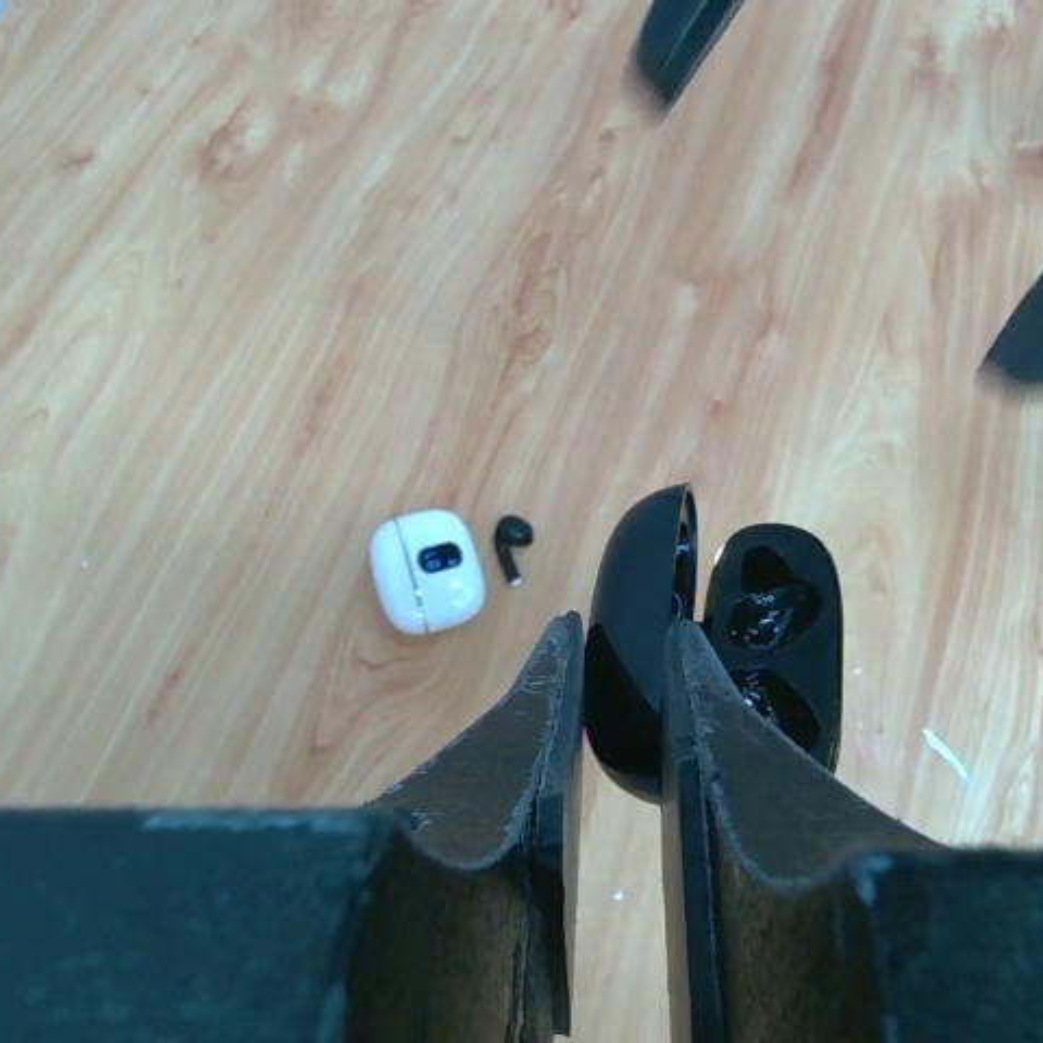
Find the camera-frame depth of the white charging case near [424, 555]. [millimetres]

It's 404 mm away.

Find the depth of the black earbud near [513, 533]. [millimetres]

It's 430 mm away.

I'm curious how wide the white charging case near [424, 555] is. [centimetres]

4.5 cm

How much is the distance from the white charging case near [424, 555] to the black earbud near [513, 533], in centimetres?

Best guess: 4.4 cm.

